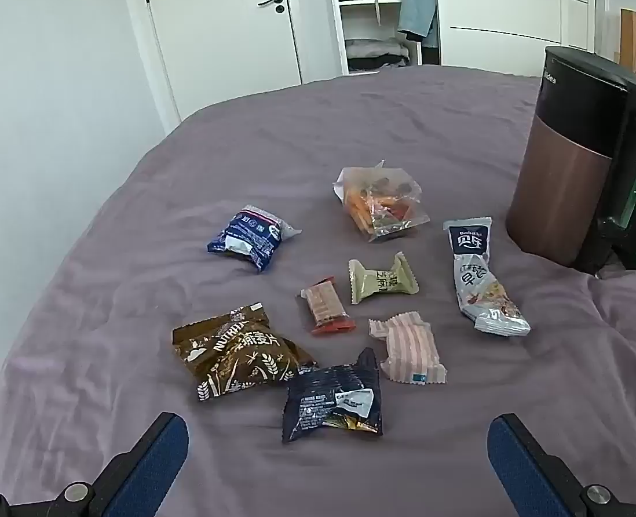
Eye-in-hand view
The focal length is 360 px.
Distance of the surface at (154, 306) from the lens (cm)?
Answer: About 35.0 cm.
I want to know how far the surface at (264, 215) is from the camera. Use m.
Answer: About 0.409 m.
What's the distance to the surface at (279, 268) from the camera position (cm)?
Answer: About 36.8 cm.
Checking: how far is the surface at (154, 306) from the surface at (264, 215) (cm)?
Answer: About 16.0 cm.
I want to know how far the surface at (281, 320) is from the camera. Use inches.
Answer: About 12.1 in.
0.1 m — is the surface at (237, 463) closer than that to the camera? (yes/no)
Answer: No.
